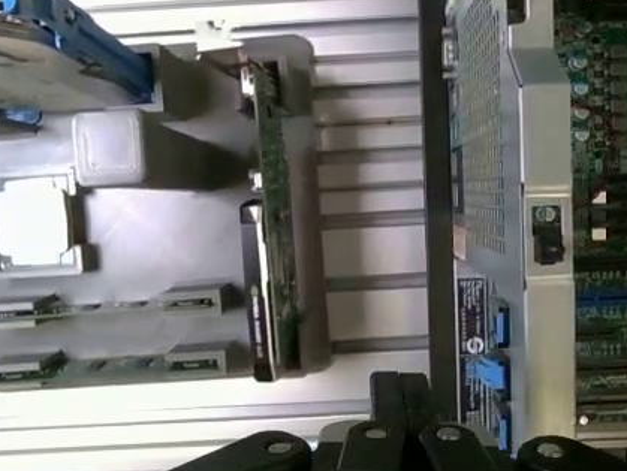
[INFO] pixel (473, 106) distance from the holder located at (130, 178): 15.5 centimetres
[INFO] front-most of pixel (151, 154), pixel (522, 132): pixel (522, 132)
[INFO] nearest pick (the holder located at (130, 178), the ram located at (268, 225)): the holder
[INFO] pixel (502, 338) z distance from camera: 21.6 centimetres
